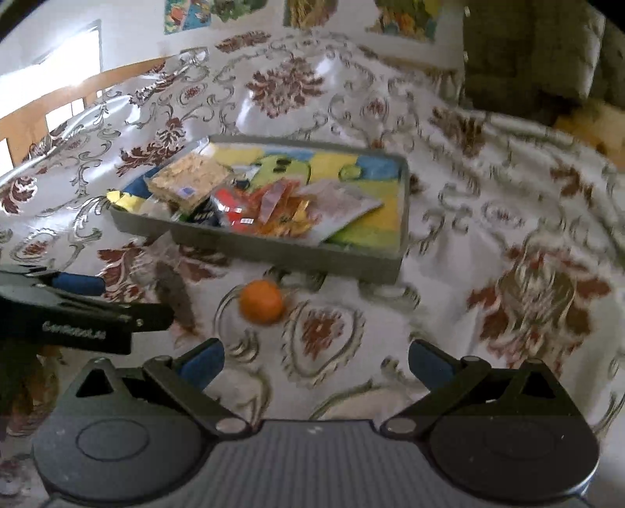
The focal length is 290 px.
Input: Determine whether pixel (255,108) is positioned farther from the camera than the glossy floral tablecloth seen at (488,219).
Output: Yes.
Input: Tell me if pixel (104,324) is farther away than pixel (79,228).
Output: No.
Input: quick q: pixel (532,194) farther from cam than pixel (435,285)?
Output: Yes.
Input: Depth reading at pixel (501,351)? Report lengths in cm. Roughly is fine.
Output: 19 cm.
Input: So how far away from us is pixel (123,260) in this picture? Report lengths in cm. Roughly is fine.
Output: 26 cm.
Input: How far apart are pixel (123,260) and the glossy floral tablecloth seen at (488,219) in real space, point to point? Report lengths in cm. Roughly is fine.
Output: 43 cm.
